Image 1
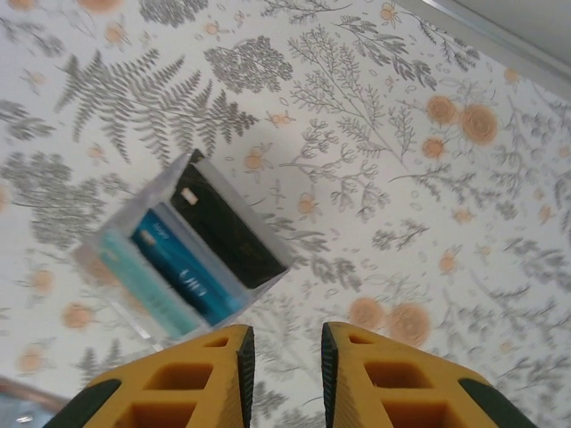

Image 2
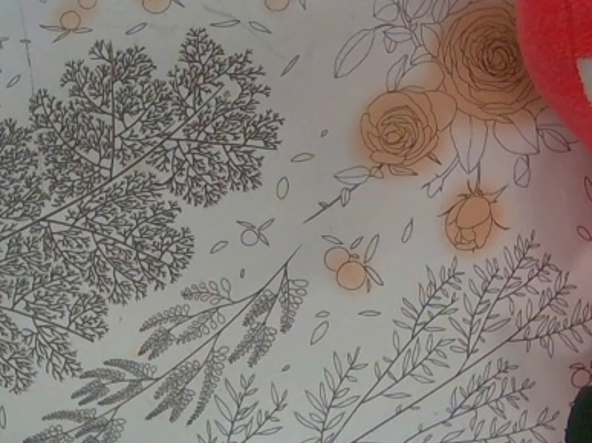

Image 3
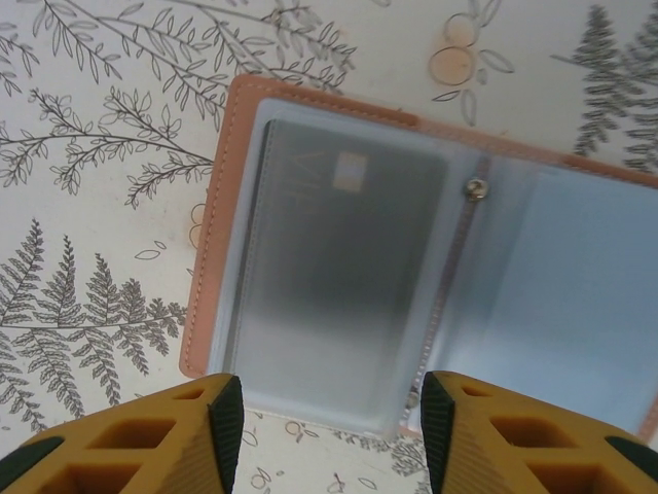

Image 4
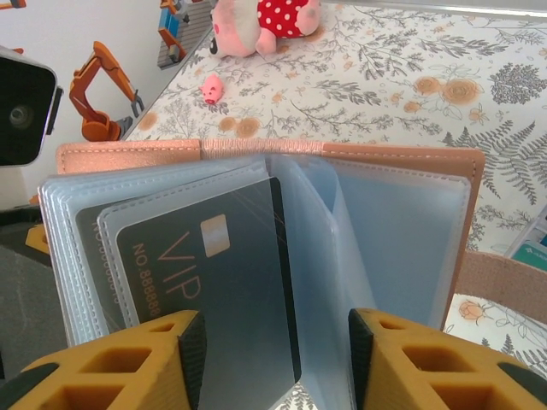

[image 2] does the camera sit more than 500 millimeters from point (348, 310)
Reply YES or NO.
NO.

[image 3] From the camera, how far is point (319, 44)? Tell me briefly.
122 millimeters, roughly.

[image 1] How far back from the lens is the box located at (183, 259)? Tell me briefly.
It's roughly 229 millimeters from the lens.

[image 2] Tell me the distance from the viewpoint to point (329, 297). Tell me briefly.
206 millimeters.

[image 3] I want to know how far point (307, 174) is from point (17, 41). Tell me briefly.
Roughly 105 millimeters.

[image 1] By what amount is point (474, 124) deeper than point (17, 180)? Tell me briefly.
Close to 70 millimeters.

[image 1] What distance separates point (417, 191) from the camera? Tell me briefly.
Maybe 318 millimeters.

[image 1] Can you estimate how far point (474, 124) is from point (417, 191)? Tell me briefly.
Looks like 92 millimeters.

